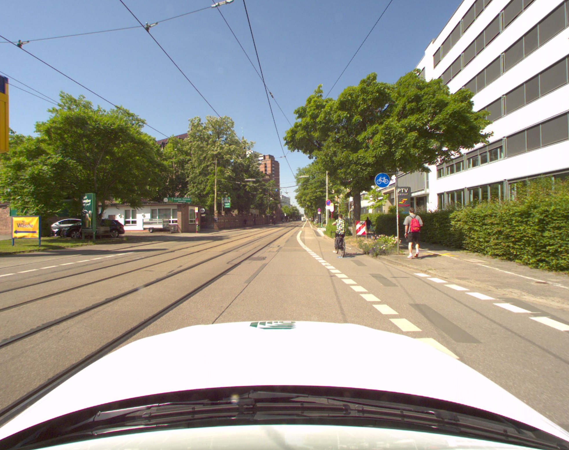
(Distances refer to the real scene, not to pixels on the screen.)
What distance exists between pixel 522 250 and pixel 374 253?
14.8 ft

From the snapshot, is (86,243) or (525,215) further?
(86,243)

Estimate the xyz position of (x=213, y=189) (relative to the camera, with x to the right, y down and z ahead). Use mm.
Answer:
(-12571, -5982, 47508)

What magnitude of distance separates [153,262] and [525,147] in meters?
23.7

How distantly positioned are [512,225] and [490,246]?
1517 mm

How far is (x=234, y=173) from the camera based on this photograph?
52464 millimetres

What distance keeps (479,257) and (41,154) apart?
2595cm

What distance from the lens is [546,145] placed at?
1775 cm

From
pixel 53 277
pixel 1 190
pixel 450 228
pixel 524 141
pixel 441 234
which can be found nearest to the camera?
pixel 53 277

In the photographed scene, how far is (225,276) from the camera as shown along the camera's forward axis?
7.52 metres

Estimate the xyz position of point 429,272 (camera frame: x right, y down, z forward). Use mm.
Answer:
(3857, 1253, 7809)

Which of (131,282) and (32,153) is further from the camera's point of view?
(32,153)

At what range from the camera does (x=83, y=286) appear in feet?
21.4

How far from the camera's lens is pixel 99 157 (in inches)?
782

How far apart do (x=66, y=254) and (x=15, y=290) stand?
863 centimetres

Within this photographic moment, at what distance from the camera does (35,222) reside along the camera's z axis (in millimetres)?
14239

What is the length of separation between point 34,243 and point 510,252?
22624mm

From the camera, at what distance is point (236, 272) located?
8.13m

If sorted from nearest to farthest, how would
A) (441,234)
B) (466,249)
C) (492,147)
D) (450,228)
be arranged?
(466,249) < (450,228) < (441,234) < (492,147)

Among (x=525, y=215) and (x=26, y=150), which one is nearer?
(x=525, y=215)

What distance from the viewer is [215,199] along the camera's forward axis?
46266 mm

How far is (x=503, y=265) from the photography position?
331 inches

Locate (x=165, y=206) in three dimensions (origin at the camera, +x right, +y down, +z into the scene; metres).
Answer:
(-14.33, -2.22, 32.44)
